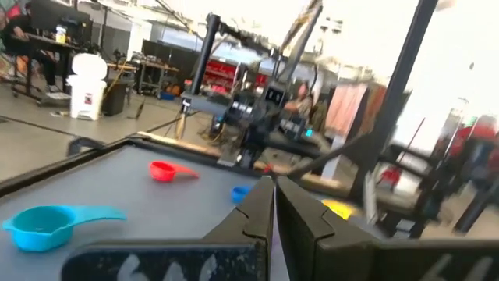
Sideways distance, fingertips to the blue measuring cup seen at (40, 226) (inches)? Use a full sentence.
The lateral shift required before the jaws line up with the blue measuring cup seen at (40, 226) is 11 inches to the left.
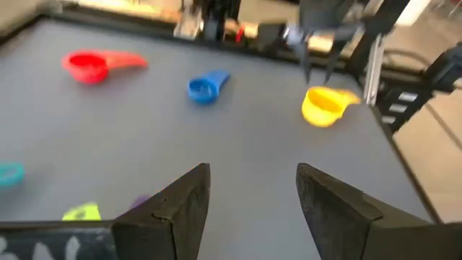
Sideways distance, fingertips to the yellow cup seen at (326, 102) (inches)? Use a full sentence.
The lateral shift required before the jaws line up with the yellow cup seen at (326, 102) is 6 inches to the right.
